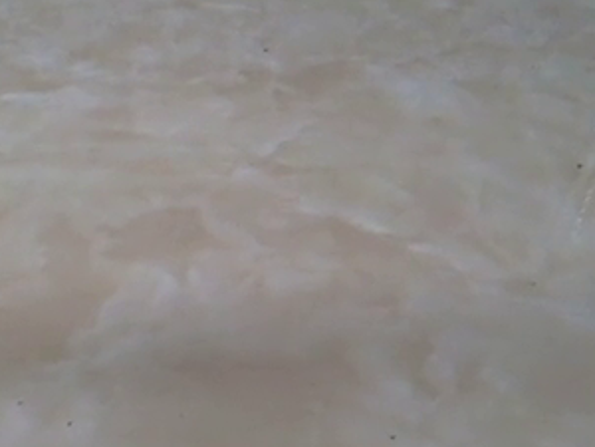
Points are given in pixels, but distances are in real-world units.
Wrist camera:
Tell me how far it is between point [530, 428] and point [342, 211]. That's roughly 10.0 cm.
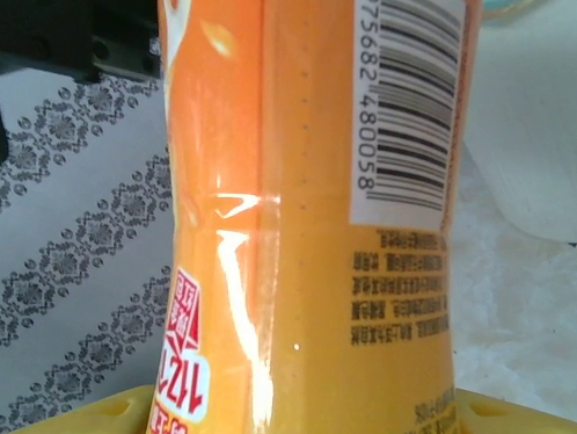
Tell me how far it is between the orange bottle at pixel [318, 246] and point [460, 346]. That's roughly 41.5 cm.
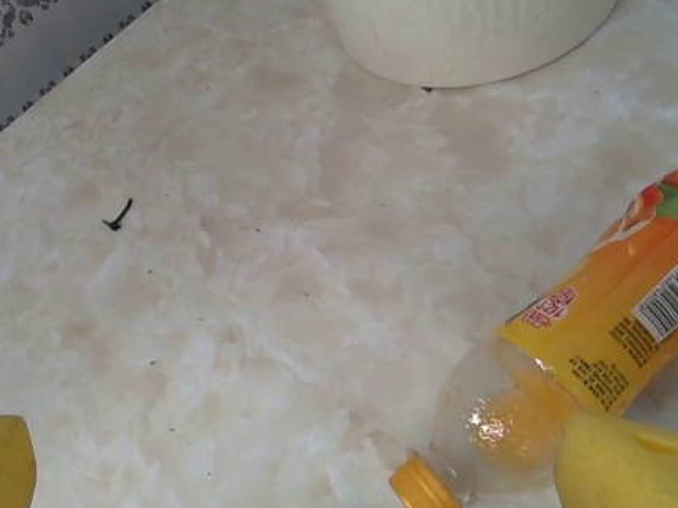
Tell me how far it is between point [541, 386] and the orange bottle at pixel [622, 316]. That's roughly 4.5 cm.
